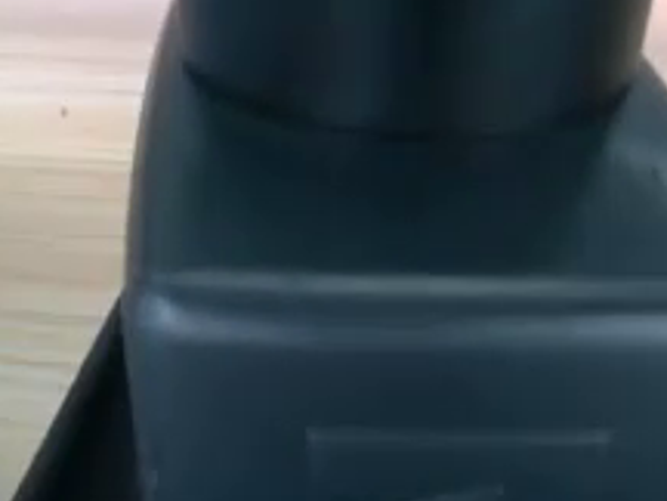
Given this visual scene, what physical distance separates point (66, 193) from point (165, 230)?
0.216 meters

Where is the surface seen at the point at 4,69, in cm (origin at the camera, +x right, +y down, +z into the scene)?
(-10.8, -5.9, 32.9)

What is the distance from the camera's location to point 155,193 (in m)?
0.062

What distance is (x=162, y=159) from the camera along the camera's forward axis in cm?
6.5

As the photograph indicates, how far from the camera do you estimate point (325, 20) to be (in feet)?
0.207

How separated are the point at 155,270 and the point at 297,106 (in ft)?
0.056

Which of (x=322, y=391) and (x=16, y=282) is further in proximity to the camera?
(x=16, y=282)

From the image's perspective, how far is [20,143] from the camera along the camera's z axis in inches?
11.30

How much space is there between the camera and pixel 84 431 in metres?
0.091

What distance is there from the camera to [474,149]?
6.6 cm

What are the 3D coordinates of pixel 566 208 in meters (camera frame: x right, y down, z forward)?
(0.014, -0.002, 0.061)

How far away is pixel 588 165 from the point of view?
0.065 metres

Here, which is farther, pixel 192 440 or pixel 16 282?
pixel 16 282

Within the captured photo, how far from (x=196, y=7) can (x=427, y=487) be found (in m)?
0.035

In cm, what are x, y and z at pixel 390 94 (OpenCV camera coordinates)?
(0.3, -1.0, 6.4)

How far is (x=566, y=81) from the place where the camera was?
6.7cm

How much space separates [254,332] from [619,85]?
0.033 meters

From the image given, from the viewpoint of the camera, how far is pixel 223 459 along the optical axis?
0.058m
